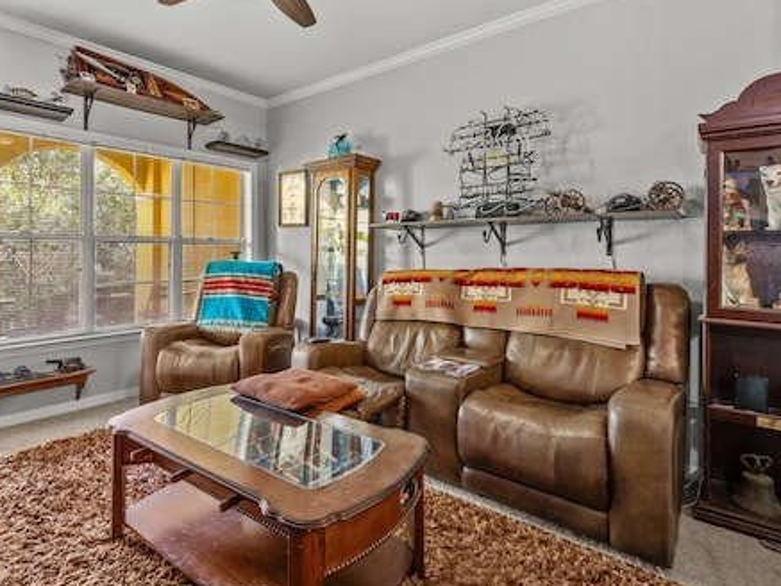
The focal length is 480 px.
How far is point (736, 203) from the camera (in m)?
2.176
